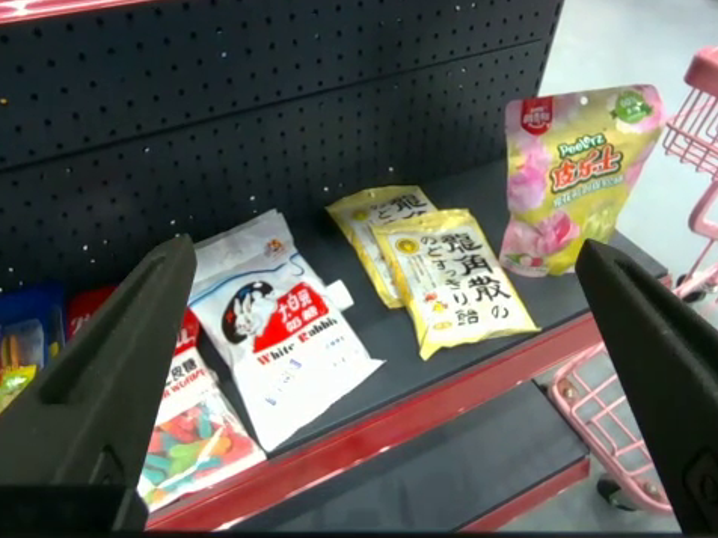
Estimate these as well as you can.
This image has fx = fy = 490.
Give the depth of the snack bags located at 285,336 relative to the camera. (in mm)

about 476 millimetres

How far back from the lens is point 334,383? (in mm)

about 469 millimetres

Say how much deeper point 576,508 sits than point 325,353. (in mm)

about 399 millimetres

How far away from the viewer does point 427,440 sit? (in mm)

about 849 millimetres

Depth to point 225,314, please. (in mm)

about 479 millimetres

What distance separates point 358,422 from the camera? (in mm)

about 464 millimetres

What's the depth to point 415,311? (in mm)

about 523 millimetres

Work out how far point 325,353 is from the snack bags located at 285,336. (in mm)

about 41 millimetres

